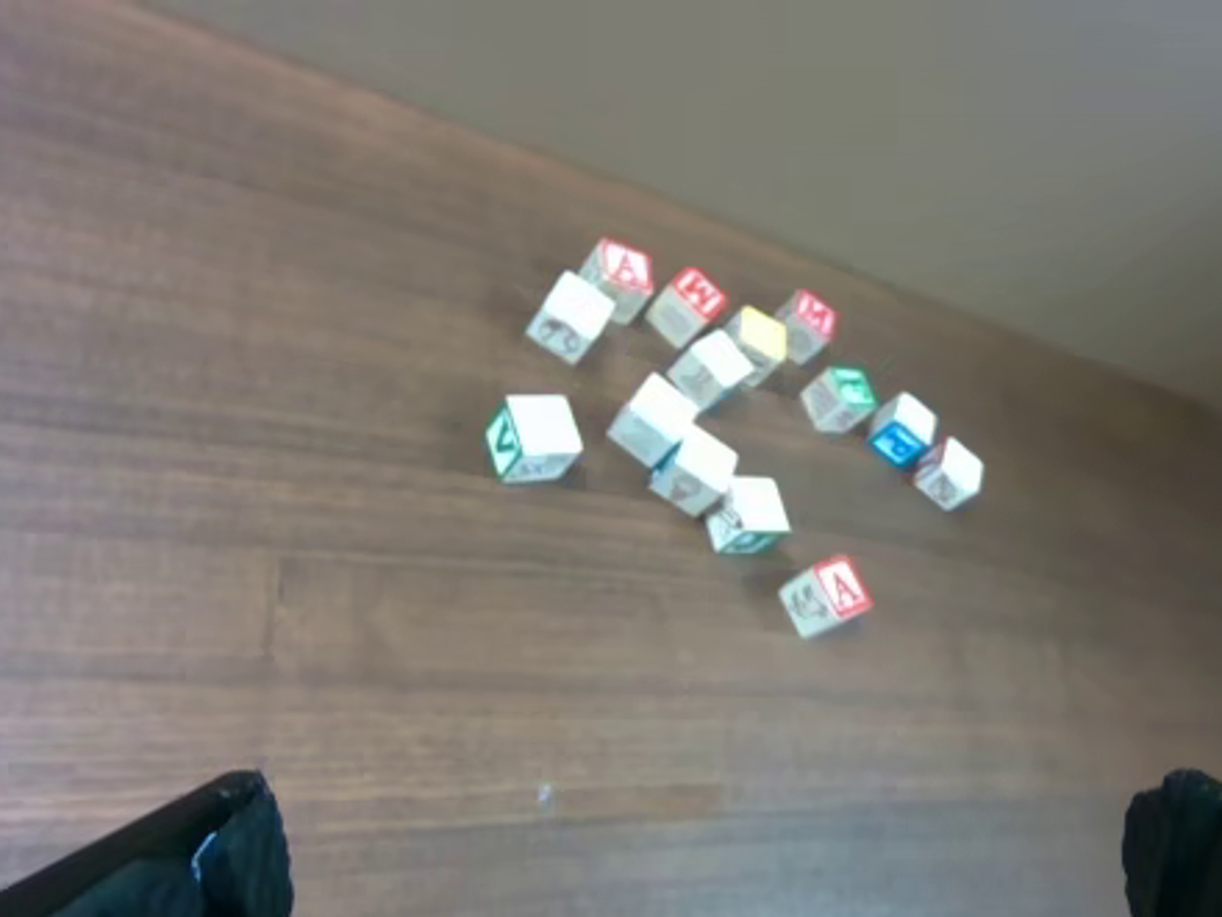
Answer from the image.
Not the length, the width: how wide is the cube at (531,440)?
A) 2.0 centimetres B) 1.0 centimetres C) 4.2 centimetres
C) 4.2 centimetres
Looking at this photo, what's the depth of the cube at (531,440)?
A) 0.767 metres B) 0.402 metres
B) 0.402 metres
